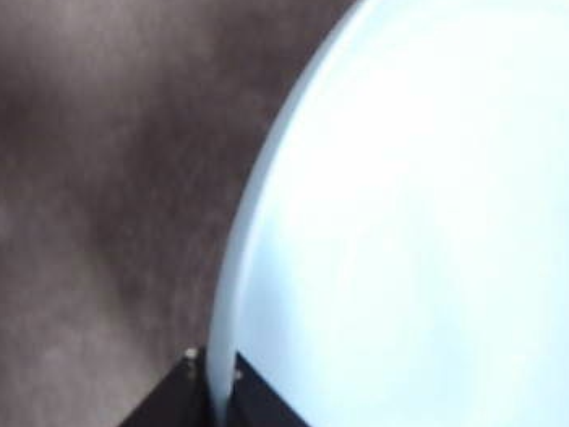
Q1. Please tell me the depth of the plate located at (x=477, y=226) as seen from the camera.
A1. 0.185 m

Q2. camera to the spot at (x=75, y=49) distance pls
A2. 0.273 m

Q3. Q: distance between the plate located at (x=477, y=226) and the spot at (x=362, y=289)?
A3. 0.037 m

